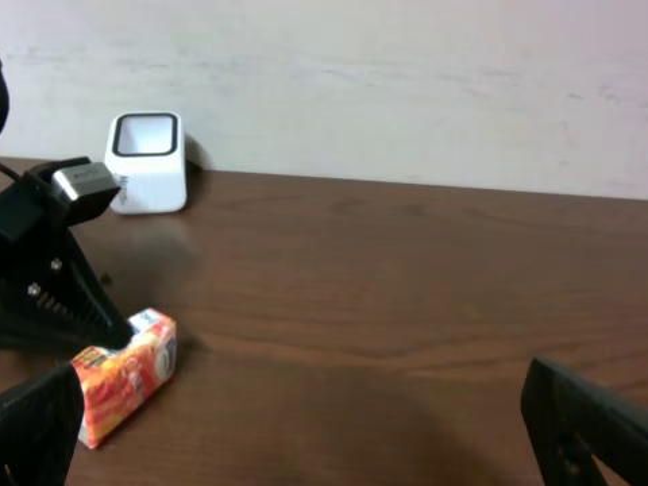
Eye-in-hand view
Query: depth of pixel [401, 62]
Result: I'd estimate 52.1 cm.
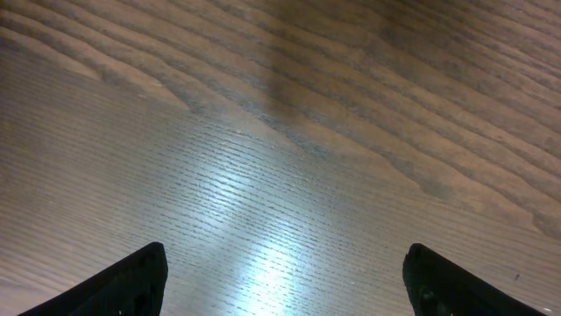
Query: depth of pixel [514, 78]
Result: I'd estimate 16.8 cm.
